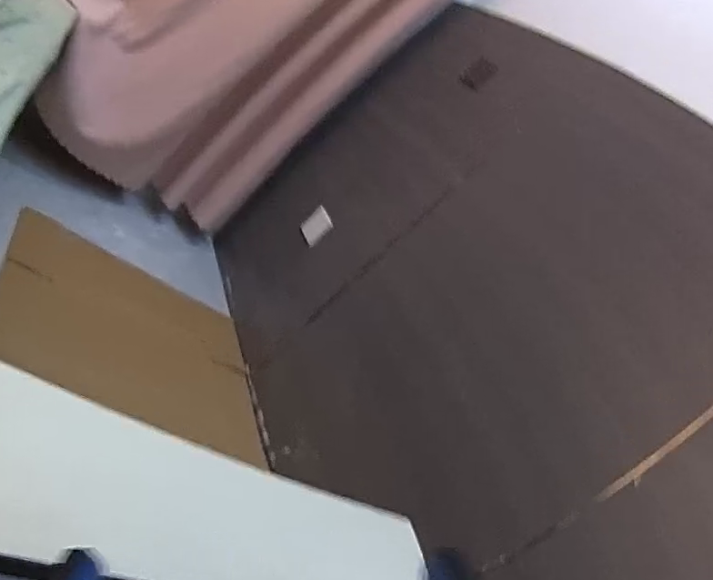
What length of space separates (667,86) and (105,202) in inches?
58.56

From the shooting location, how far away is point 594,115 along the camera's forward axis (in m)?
1.097

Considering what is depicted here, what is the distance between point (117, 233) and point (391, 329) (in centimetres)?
80.5

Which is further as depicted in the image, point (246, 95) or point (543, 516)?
point (246, 95)

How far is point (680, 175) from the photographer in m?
0.904

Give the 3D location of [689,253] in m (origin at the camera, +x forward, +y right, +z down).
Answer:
(0.830, 0.565, -0.090)

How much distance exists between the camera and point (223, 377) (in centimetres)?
132.8

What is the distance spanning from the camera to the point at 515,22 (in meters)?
1.422

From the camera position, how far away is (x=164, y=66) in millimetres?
1380

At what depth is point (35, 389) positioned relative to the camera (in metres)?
0.282

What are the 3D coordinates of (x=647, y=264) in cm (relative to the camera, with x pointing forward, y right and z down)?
(87.3, 50.2, -6.6)

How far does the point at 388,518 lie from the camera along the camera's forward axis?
0.498 metres

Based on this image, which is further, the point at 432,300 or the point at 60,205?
the point at 60,205

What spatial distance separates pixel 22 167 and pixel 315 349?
92.2 cm

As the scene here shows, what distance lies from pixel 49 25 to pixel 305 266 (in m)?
0.872

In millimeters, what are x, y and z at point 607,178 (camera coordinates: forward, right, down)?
(1008, 493, -235)

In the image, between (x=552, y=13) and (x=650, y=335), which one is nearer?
(x=650, y=335)

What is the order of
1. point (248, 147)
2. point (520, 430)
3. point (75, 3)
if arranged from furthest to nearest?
point (248, 147), point (75, 3), point (520, 430)

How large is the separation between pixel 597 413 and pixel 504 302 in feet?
0.950

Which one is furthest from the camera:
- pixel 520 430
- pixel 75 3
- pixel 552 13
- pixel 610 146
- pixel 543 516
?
pixel 552 13

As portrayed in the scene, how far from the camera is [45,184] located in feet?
4.344

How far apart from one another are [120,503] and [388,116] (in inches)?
57.41

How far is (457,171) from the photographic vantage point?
50.45 inches
